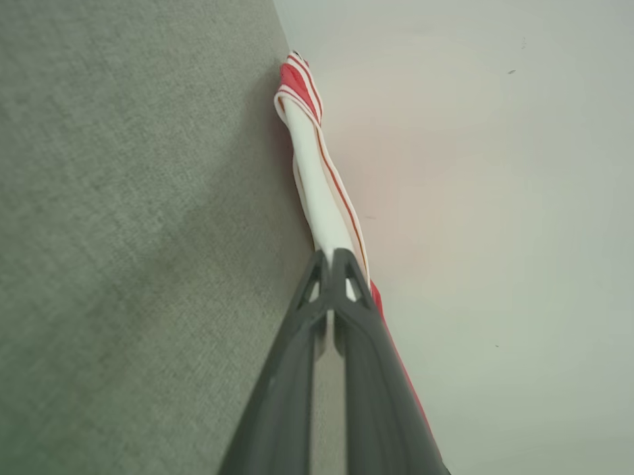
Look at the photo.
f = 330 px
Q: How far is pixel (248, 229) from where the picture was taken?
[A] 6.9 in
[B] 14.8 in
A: [A]
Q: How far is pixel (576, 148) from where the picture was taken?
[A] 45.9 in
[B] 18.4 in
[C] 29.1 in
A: [B]
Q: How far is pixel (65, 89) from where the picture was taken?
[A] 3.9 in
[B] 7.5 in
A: [A]
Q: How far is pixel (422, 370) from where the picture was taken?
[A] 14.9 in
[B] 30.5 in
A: [B]
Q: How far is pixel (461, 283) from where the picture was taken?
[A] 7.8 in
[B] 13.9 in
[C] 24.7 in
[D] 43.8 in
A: [C]
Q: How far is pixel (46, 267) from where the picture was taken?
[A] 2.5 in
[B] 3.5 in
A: [B]
